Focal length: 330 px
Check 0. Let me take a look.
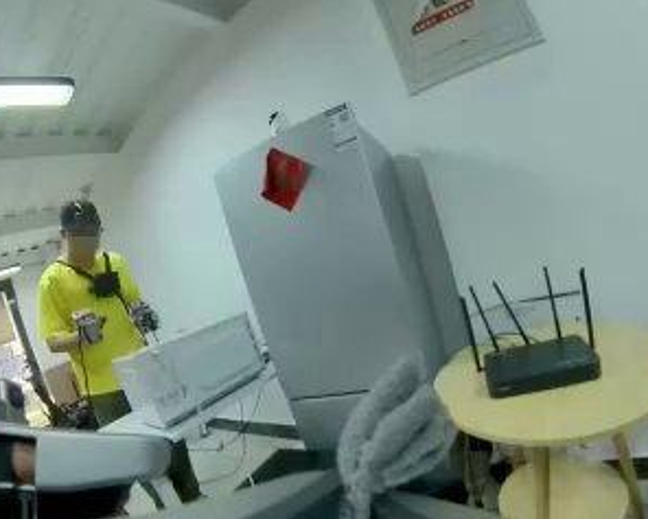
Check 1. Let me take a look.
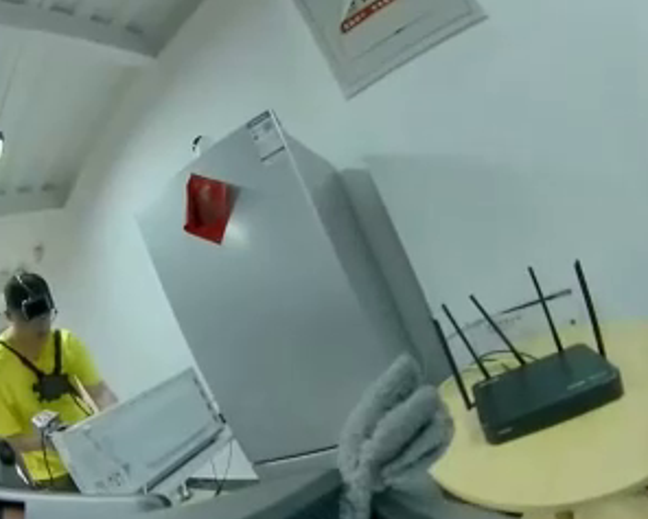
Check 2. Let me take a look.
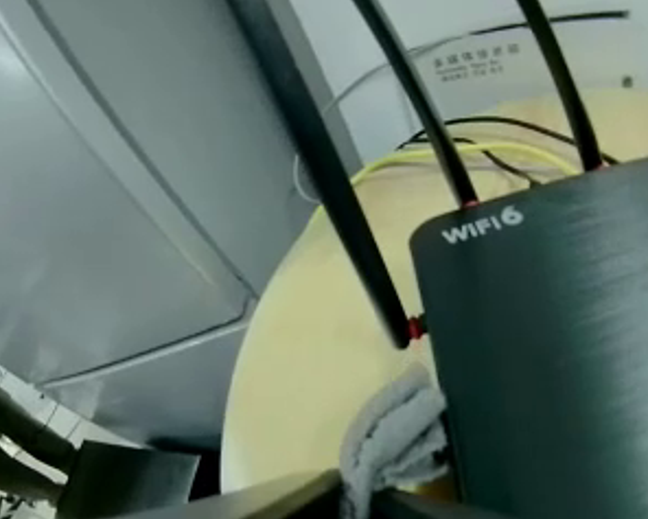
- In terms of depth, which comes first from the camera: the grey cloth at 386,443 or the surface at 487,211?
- the grey cloth at 386,443
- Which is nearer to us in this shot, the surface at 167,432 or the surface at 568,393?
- the surface at 568,393
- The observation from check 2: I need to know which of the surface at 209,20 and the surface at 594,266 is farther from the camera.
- the surface at 209,20
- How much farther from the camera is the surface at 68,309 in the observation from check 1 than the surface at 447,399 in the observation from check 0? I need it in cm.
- 217.8 centimetres
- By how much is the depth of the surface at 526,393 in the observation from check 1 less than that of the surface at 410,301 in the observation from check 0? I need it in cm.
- 44.7 centimetres
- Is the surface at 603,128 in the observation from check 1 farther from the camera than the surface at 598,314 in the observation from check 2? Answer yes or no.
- yes
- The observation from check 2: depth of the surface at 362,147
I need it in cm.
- 50.6 centimetres
